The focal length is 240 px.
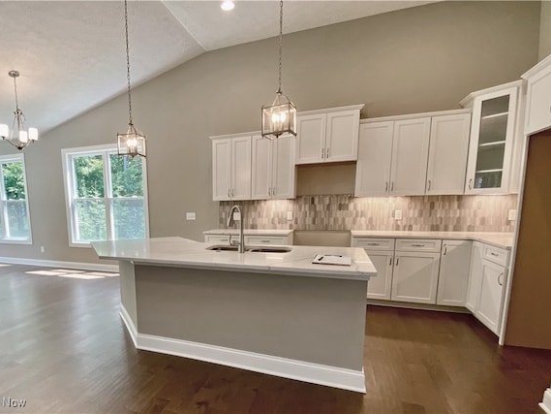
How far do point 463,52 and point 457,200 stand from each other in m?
1.80

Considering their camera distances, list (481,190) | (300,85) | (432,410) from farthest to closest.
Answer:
(300,85), (481,190), (432,410)

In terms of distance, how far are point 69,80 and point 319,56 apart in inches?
153

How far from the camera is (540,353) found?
1.97m

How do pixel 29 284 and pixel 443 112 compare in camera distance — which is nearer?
pixel 443 112

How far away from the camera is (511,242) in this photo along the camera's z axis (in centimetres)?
215

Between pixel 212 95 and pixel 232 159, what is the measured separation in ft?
4.09

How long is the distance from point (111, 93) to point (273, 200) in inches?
140

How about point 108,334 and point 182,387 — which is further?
point 108,334

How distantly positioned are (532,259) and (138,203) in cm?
550

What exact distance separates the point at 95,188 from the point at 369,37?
5589 mm

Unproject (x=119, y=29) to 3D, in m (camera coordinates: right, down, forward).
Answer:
(-2.00, -2.29, 3.12)

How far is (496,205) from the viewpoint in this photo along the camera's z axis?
2.81 metres

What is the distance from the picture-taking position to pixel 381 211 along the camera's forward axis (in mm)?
3228

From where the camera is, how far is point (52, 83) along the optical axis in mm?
3809

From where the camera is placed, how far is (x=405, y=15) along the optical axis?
3.01 meters

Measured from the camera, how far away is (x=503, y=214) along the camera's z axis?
110 inches

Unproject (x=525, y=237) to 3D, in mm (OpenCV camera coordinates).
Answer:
(2138, 255, 1964)

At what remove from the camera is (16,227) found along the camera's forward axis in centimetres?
579

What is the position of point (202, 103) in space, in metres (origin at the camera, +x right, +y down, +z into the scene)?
(-1.21, -1.74, 4.02)

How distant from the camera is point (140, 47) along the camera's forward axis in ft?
11.4

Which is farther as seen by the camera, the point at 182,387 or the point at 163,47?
the point at 163,47

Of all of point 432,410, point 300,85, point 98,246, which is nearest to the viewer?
point 432,410
